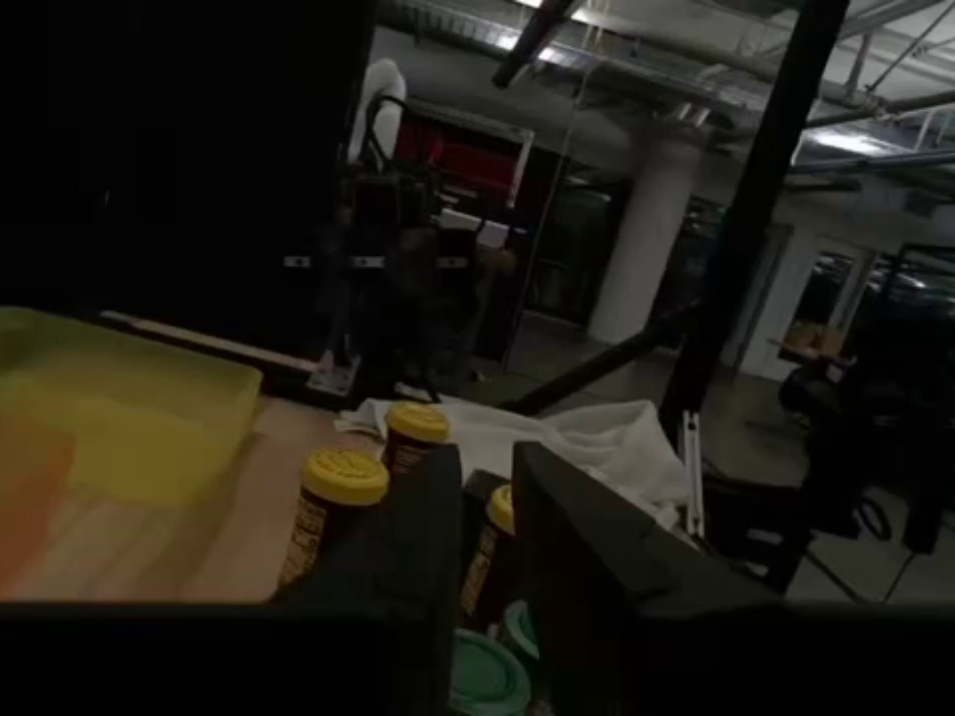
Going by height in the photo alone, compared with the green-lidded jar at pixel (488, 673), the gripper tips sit higher.
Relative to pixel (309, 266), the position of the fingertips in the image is lower.
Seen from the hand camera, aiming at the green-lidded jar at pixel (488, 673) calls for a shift down.
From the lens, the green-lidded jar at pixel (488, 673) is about 0.236 meters away.
